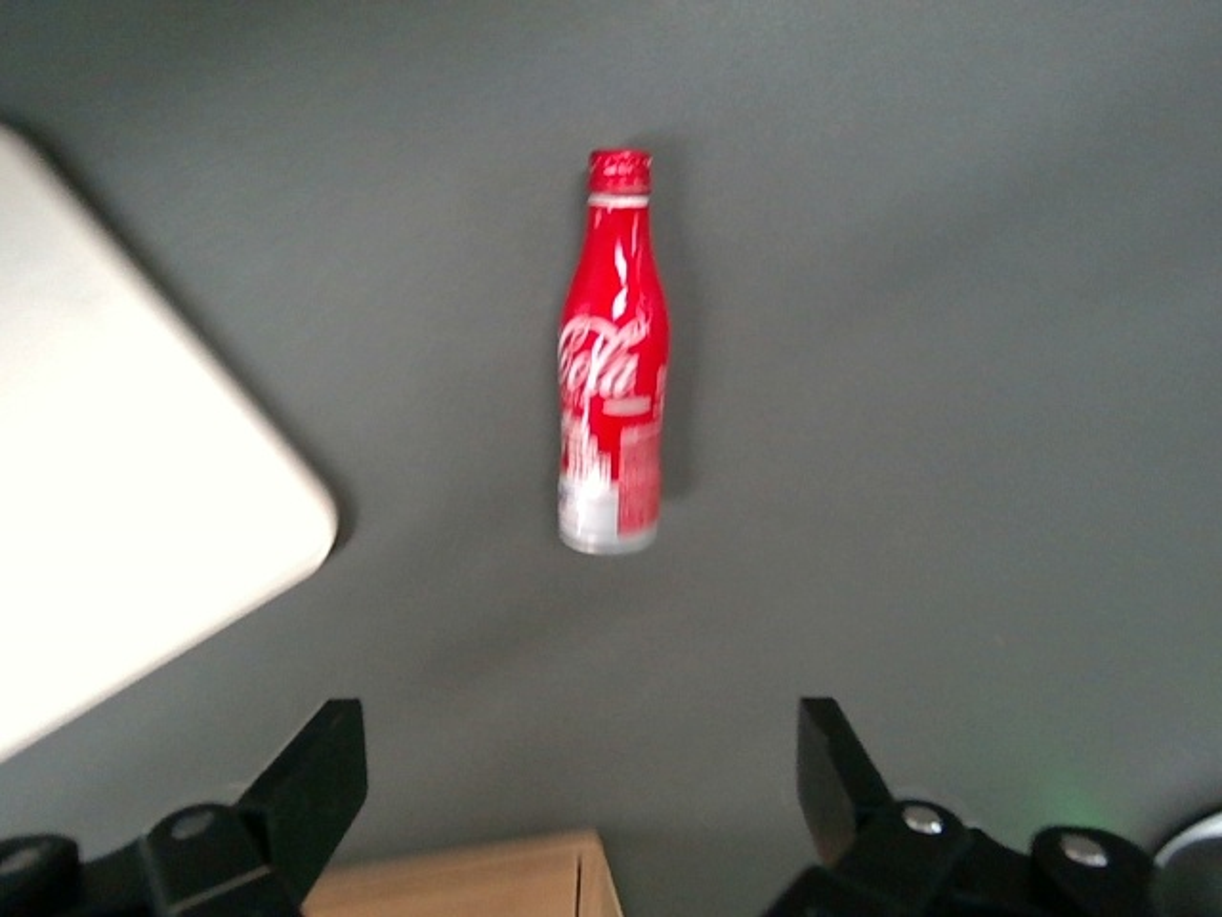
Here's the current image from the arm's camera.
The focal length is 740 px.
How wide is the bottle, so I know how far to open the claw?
52mm.
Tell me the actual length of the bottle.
189mm.
